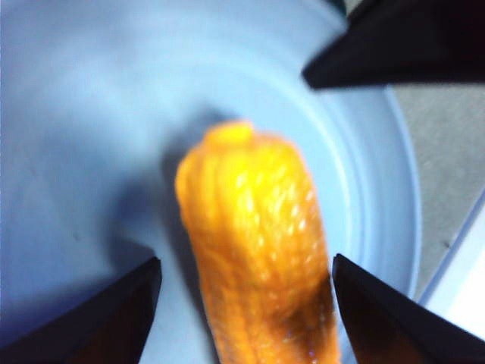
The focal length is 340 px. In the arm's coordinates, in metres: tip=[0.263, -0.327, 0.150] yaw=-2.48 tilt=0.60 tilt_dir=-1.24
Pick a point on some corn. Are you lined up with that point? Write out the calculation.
Corn: pixel (257, 243)
Spot straight below the gripper: (251, 264)
Gap right in the picture ≈ -0.002 m
Gap up in the picture ≈ 0.008 m
Picture right, in the arm's axes = (cos(yaw), sin(yaw)) = (cos(-2.48), sin(-2.48)) = (-0.789, -0.614)
Picture up, in the arm's axes = (-sin(yaw), cos(yaw)) = (0.614, -0.789)
Move = gap right × picture right + gap up × picture up = -0.002 × (-0.789, -0.614) + 0.008 × (0.614, -0.789) = (0.006, -0.005) m
New position = tip + move = (0.263, -0.327) + (0.006, -0.005) = (0.269, -0.332) m
Distance to move = √(0.006² + (-0.005)²) = 0.008 m
Lined up (within 0.02 m)? 0.008 < 0.02, so yes
